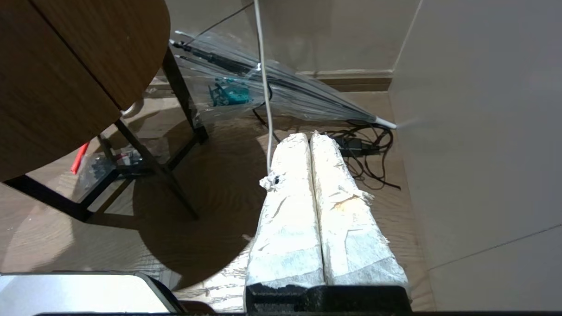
straight-line distance the spot at pixel (114, 77) to the spot at pixel (206, 31) (mm) ... 465
the spot at pixel (434, 256) vs the spot at pixel (160, 293) farther ... spot at pixel (434, 256)
lens-to-spot at pixel (226, 211) distance (mm) ... 743
the spot at pixel (206, 31) distance from lens (mm) ... 725
the spot at pixel (114, 77) depth (mm) ... 316
distance camera to the spot at pixel (464, 155) (mm) ... 499
depth to the spot at pixel (431, 139) (mm) ... 624
Euclidean the spot at pixel (464, 155)–the spot at pixel (434, 256) (mm) ... 243
